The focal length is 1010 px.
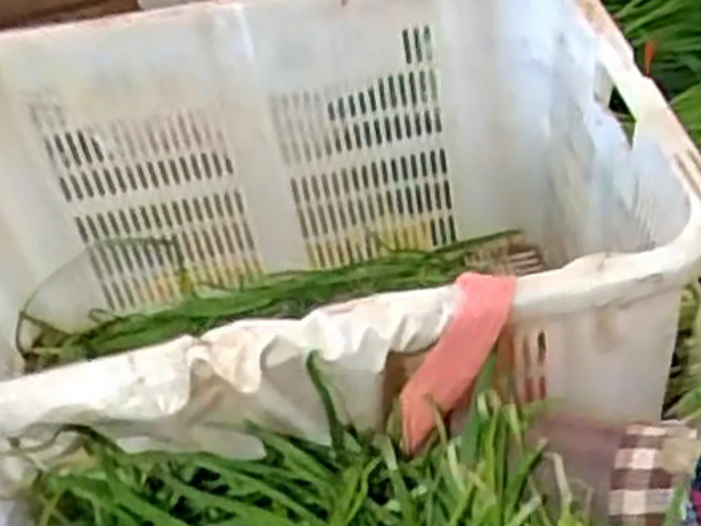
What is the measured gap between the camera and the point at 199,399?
0.641 meters

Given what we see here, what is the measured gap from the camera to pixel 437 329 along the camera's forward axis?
64.0 cm

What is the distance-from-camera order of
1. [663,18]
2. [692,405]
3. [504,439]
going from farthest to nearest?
[663,18] → [692,405] → [504,439]

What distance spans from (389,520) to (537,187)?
61.2 centimetres

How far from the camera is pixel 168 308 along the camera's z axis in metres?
1.180

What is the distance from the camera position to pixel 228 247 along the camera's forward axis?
1164 millimetres

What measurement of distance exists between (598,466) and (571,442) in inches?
1.02

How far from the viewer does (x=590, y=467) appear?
0.596m

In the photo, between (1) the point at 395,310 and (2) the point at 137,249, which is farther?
(2) the point at 137,249

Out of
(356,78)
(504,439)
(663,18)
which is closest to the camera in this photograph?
(504,439)

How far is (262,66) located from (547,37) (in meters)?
0.297

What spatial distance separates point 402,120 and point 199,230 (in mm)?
251

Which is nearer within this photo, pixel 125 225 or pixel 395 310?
pixel 395 310

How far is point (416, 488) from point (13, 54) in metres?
0.577

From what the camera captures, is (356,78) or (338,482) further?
(356,78)

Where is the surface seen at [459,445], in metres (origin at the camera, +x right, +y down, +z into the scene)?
(0.071, 0.117, 0.651)

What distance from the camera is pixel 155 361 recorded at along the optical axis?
0.643 meters

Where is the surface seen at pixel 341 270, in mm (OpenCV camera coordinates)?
(-8, 8, 1169)

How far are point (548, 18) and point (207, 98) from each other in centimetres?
35.6

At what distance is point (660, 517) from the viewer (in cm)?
56.0

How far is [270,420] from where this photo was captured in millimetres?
662

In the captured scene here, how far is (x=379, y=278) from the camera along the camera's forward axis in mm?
1168

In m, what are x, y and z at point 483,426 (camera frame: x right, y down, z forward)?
(0.084, 0.102, 0.634)
